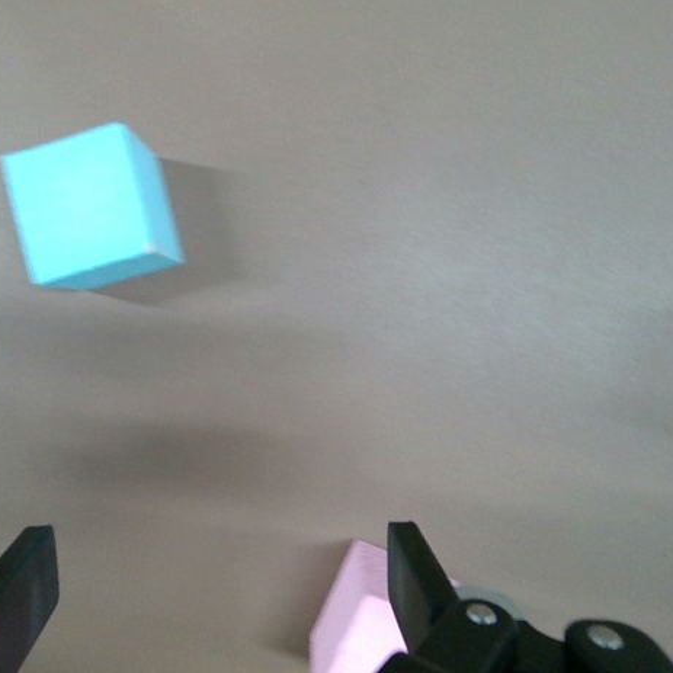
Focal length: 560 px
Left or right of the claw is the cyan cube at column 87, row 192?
Left.

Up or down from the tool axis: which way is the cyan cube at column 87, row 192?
Up.

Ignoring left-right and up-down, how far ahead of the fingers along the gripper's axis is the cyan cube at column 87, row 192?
4.1 inches.

